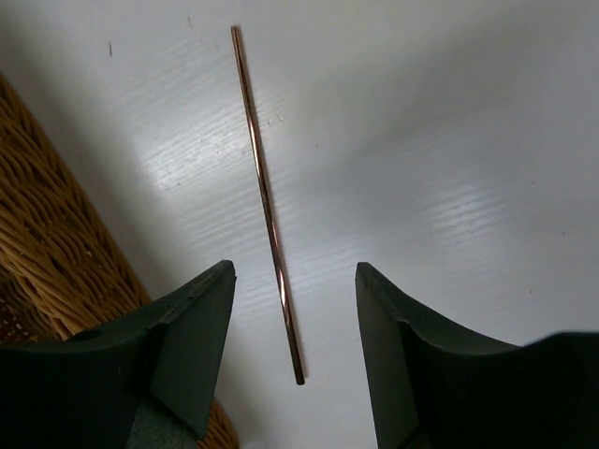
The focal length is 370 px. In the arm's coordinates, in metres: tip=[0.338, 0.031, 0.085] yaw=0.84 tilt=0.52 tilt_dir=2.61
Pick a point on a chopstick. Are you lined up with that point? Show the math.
Chopstick: pixel (267, 201)
Spot straight below the gripper: (312, 212)
Gap right in the image ≈ -0.026 m
Gap up in the image ≈ 0.006 m
Image right, in the arm's axes = (cos(yaw), sin(yaw)) = (cos(0.84), sin(0.84)) = (0.667, 0.745)
Image up, in the arm's axes = (-sin(yaw), cos(yaw)) = (-0.745, 0.667)
Move = gap right × image right + gap up × image up = -0.026 × (0.667, 0.745) + 0.006 × (-0.745, 0.667) = (-0.022, -0.015) m
Goal = tip + move = (0.338, 0.031) + (-0.022, -0.015) = (0.316, 0.016) m
Distance to move = √((-0.022)² + (-0.015)²) = 0.027 m
Lined up (within 0.02 m)? 0.027 ≥ 0.02, so no
